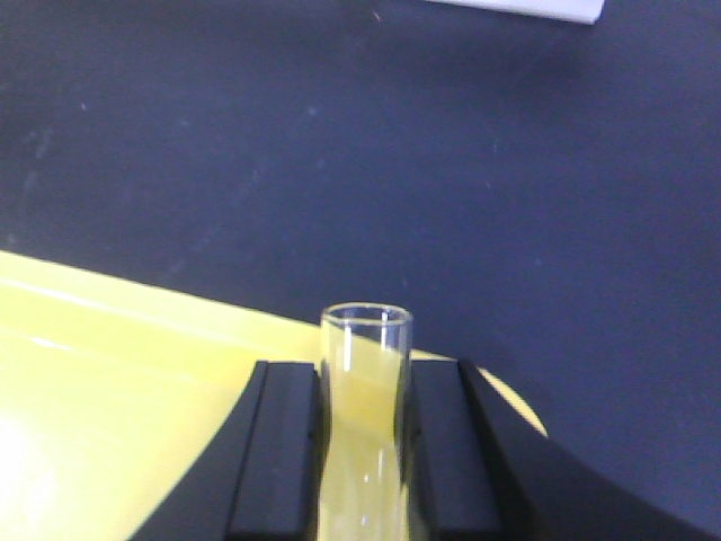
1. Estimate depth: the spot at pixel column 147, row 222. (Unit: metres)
0.274 m
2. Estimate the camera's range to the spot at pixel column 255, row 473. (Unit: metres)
0.082 m
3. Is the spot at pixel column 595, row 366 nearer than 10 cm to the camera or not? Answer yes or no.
no
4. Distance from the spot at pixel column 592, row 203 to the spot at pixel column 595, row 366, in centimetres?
7.6 cm
